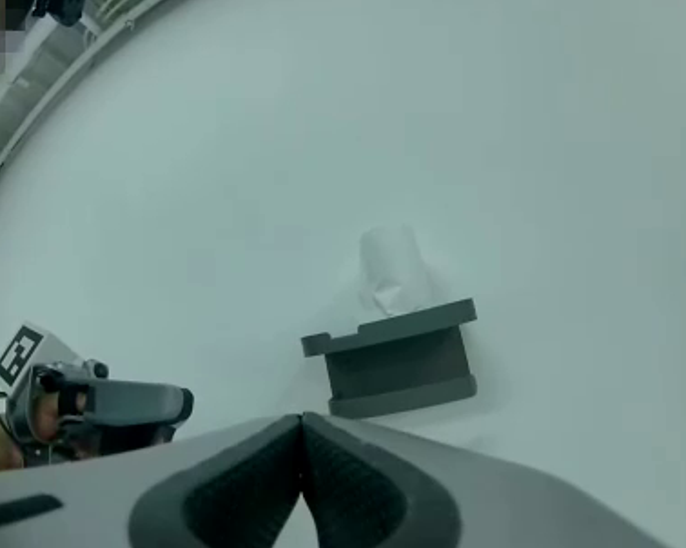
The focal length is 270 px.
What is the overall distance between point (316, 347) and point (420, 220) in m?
0.219

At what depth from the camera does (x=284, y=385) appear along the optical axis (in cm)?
34.8

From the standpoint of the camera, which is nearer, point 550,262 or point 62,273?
point 550,262

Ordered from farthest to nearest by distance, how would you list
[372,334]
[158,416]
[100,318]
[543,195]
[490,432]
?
[100,318], [543,195], [490,432], [372,334], [158,416]

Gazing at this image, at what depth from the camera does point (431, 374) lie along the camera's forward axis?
0.316 metres

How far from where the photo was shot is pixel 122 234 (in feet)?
1.587

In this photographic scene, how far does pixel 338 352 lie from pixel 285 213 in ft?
0.725

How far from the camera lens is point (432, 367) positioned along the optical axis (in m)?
0.317

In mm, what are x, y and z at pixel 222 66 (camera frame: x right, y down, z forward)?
(-282, -522, 547)

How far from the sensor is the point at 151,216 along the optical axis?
0.473m

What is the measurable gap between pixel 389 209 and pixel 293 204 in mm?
145

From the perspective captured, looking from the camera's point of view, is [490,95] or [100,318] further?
[100,318]

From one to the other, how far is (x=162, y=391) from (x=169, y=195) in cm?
45.1

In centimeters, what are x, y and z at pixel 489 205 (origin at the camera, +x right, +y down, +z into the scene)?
(19.7, -9.1, 35.1)

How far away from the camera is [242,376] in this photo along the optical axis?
36.1cm

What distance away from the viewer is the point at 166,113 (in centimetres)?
55.2

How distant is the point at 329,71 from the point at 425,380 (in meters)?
0.552

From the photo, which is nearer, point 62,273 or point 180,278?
point 180,278

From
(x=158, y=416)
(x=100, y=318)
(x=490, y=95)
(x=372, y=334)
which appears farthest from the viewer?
(x=100, y=318)

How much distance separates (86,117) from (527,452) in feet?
4.997

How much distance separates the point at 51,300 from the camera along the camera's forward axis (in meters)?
0.510

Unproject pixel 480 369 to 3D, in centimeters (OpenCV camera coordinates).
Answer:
(16.7, 11.2, 30.8)

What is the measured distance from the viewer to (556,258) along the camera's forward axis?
318 mm
